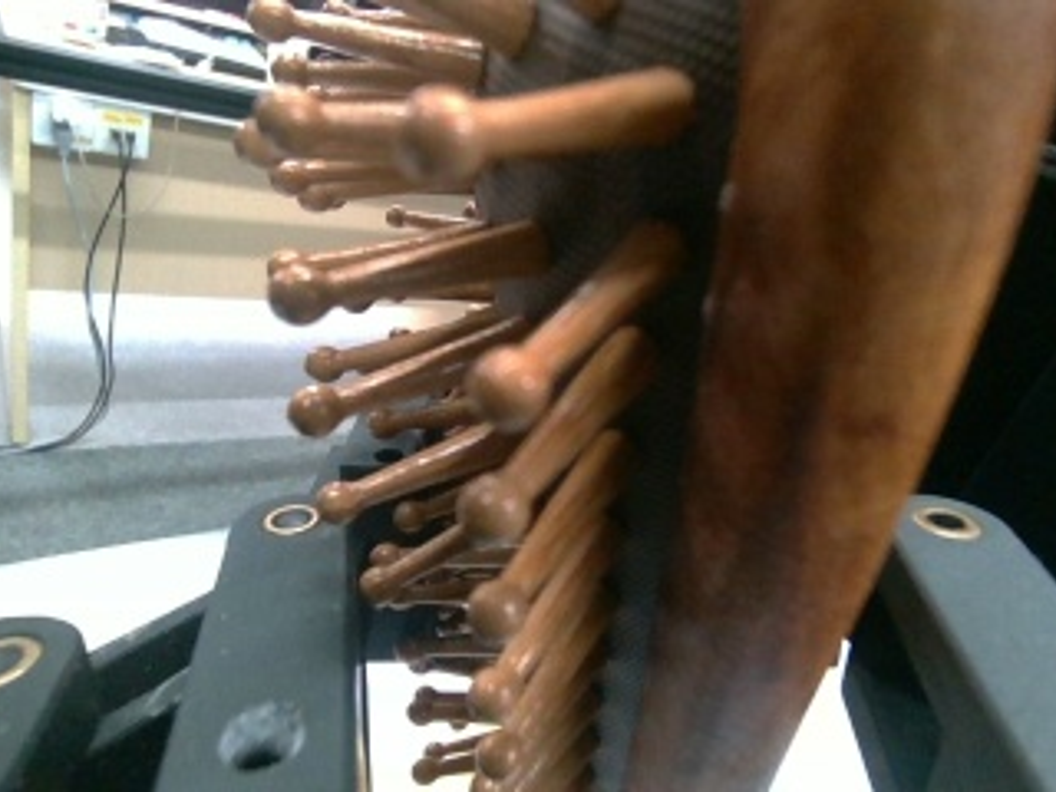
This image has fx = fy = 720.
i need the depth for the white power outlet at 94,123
Approximately 46.7 inches.
